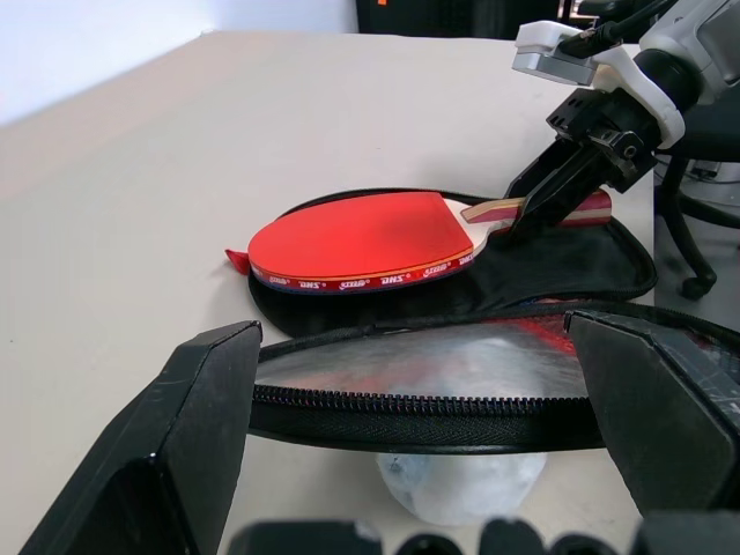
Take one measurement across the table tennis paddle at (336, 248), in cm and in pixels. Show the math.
True size: about 18.9 cm
Edges: (233, 264), (513, 221)
Size in pixels = sqrt((513 - 233)^2 + (264 - 221)^2) = 283 px
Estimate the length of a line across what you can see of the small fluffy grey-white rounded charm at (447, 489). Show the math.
True size: about 5.9 cm
Edges: (389, 489), (530, 489)
Size in pixels = 530 - 389 = 141 px
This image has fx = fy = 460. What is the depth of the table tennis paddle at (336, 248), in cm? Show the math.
Distance = focal length * true size / size in pixels = 460 * 18.9 / 283 = 30.7 cm
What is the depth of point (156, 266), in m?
0.32
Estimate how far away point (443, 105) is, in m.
0.49
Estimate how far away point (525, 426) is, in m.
0.10
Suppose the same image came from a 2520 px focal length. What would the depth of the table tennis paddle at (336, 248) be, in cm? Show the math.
Distance = focal length * true size / size in pixels = 2520 * 18.9 / 283 = 168.3 cm
